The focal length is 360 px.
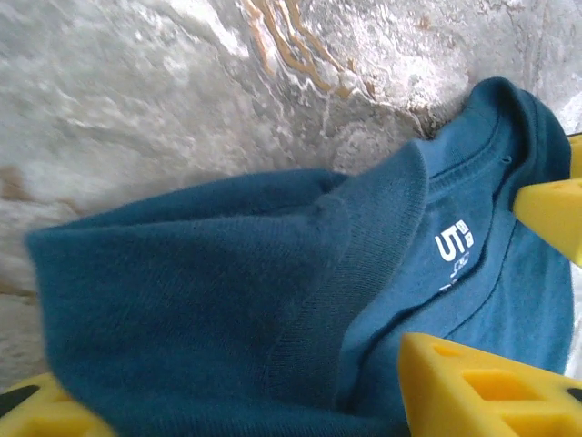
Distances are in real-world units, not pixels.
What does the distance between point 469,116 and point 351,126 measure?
71 millimetres

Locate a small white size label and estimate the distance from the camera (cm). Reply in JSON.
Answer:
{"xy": [452, 244], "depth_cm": 14.0}

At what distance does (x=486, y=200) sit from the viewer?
0.160 metres

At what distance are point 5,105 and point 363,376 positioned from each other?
0.383ft

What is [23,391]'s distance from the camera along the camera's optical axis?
0.207 ft

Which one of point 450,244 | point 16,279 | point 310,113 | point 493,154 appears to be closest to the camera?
point 16,279

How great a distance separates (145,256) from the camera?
6.6 cm

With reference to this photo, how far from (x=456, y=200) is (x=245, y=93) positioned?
0.098 m

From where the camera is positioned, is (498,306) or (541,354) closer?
(498,306)

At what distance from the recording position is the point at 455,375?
68 millimetres

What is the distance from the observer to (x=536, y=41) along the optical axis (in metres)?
0.241

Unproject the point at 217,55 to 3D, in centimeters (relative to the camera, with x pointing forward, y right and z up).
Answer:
(9.2, -2.0, 4.2)

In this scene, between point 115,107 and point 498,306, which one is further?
point 498,306

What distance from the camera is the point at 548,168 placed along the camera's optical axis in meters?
0.193

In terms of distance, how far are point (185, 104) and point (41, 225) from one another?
0.041m

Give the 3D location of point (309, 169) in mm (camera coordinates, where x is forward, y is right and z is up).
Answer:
(108, 4, 15)

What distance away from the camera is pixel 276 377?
82mm

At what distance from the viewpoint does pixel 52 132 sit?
70mm
